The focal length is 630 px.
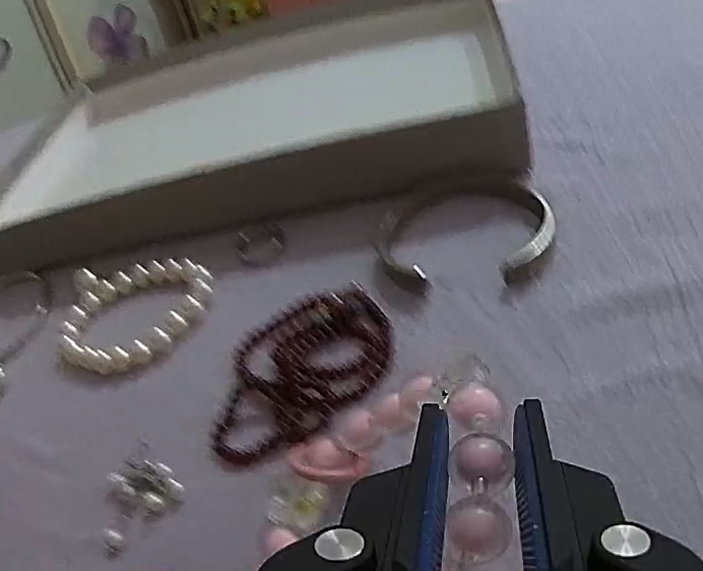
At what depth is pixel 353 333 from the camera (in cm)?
21.8

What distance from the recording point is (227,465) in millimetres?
193

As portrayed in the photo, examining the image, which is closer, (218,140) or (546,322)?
(546,322)

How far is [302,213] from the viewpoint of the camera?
0.28 m

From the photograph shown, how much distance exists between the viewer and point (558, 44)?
1.143 feet

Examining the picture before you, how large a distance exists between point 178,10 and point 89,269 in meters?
2.21

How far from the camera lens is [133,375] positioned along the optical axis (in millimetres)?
238

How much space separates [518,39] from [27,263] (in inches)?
12.78

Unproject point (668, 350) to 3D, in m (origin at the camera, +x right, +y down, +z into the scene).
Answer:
(0.096, 0.020, 0.173)

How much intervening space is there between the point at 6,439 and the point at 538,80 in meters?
0.32

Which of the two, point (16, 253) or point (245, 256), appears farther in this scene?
point (16, 253)

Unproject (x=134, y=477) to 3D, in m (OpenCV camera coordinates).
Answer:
(-0.076, 0.064, 0.199)

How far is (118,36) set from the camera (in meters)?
1.78

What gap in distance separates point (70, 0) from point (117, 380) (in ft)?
5.58

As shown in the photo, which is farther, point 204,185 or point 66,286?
point 66,286

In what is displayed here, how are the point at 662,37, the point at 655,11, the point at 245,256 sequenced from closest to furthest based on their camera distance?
the point at 245,256, the point at 662,37, the point at 655,11

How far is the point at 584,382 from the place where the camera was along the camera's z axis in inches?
6.90

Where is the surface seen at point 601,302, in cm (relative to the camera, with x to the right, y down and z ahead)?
(8.2, 0.6, 19.5)

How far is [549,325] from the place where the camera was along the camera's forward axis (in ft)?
0.64

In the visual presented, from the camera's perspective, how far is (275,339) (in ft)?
0.74

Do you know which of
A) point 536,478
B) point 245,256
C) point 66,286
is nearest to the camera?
point 536,478

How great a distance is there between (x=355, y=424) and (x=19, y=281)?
242mm

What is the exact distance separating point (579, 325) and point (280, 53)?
0.32 meters
